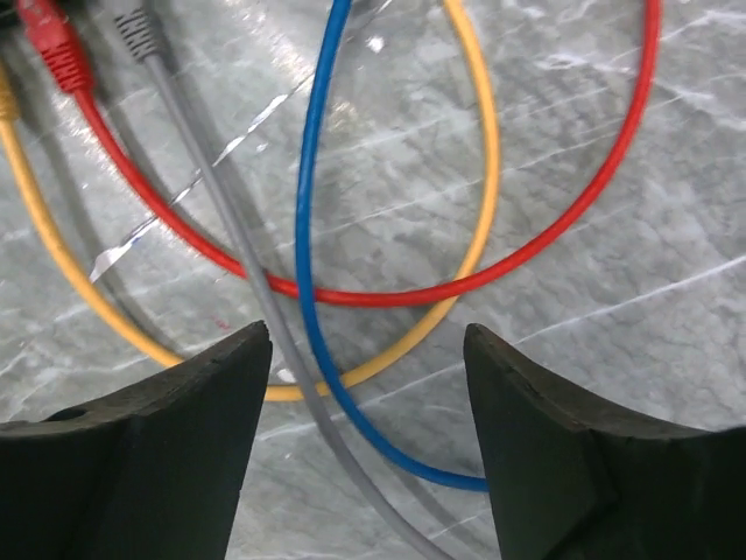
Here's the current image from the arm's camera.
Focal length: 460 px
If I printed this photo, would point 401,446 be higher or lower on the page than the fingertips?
lower
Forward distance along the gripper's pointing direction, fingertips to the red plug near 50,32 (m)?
about 0.082 m
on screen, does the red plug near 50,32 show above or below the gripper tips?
above
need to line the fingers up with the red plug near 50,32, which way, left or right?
left
